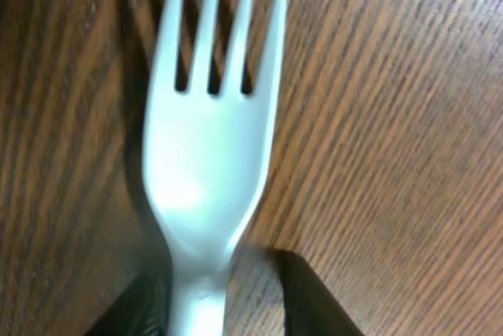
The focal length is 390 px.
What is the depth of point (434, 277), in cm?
9.7
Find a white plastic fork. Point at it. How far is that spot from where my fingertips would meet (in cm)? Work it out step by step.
Where the fingertips would meet: pixel (213, 279), depth ≈ 9.5 cm
White plastic fork: pixel (208, 131), depth ≈ 7.4 cm
Ahead = object depth - fingertip depth = 7.4 - 9.5 = -2.1 cm
Right of the fingertips ≈ -0.1 cm
Down from the fingertips ≈ -3.6 cm
Total distance = sqrt(ahead^2 + right^2 + down^2) = sqrt((-2.1)^2 + (-0.1)^2 + (-3.6)^2) = 4.2 cm
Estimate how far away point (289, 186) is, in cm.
8.6
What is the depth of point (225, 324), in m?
0.10
